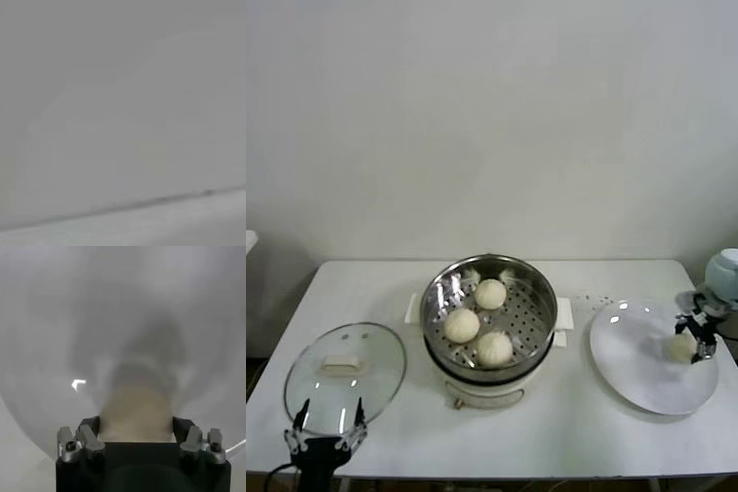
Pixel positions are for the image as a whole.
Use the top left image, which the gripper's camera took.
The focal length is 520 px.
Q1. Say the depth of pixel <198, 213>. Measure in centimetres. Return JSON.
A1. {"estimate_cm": 68.1}

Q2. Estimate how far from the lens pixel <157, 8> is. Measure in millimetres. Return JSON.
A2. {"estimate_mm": 691}

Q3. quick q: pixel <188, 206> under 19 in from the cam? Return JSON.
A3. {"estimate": false}

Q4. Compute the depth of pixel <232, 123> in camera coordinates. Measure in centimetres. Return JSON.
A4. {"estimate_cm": 71.7}

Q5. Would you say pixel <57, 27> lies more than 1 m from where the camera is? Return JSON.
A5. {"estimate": false}

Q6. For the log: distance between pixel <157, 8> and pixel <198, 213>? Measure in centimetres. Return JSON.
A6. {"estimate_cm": 27.1}

